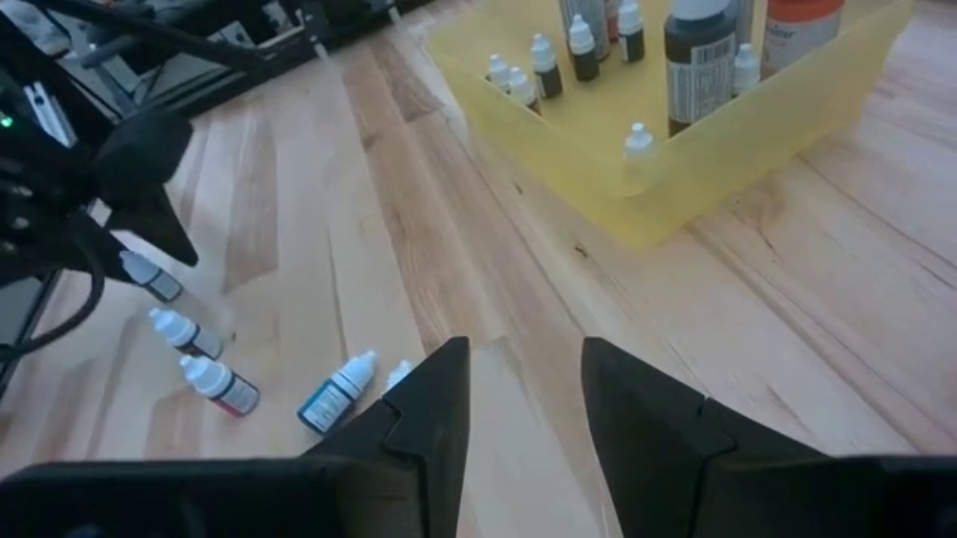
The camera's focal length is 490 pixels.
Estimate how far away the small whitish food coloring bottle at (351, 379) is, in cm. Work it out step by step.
True span ≈ 4.9 cm
Edge pixels: (308, 427), (376, 354)
Span in pixels = √((376 - 308)² + (427 - 354)²) = 100 px
Depth = focal length × true span / span in pixels = 490 × 4.9 / 100 = 24.0 cm
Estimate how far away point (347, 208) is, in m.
0.382
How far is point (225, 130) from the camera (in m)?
0.577
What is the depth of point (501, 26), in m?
0.399
